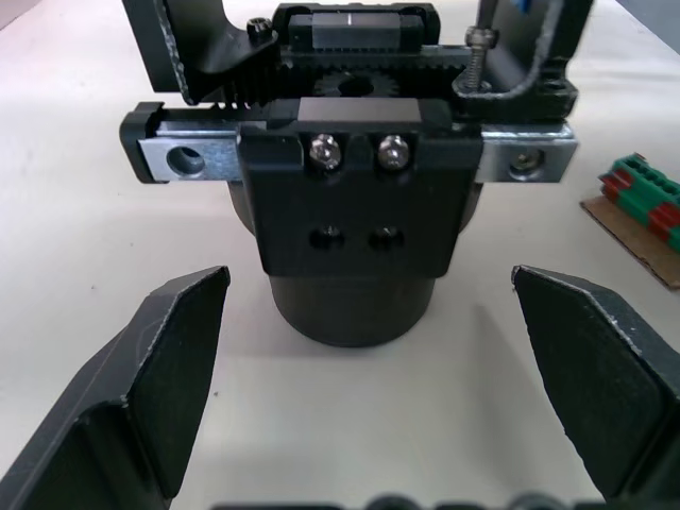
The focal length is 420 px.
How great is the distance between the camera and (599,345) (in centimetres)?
6.8

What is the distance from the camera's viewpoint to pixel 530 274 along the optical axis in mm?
94

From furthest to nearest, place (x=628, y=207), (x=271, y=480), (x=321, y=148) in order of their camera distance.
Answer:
(x=628, y=207), (x=271, y=480), (x=321, y=148)

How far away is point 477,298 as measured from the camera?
12.0cm

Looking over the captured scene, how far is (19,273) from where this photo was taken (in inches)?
5.02

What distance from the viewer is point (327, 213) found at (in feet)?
0.210

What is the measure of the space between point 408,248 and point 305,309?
0.130 ft

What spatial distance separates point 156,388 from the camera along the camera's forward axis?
6.4 centimetres

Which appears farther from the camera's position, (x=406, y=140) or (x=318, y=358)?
(x=318, y=358)

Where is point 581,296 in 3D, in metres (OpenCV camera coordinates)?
(0.043, 0.008, 0.074)

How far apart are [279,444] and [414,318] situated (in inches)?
1.79

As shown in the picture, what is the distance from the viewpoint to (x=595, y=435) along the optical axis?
0.070 metres

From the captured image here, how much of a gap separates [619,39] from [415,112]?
25.2cm

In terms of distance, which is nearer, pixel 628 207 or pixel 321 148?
pixel 321 148

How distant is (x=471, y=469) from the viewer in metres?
0.090

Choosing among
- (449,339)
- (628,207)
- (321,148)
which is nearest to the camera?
(321,148)

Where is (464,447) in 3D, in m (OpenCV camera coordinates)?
(0.028, 0.044, 0.093)

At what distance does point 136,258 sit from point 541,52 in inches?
4.74

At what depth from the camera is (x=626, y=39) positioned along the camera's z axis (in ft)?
0.780

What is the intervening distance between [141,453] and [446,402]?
68 millimetres

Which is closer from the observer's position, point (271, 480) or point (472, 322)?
point (271, 480)

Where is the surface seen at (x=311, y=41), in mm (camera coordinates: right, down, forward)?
(-6, -43, 85)
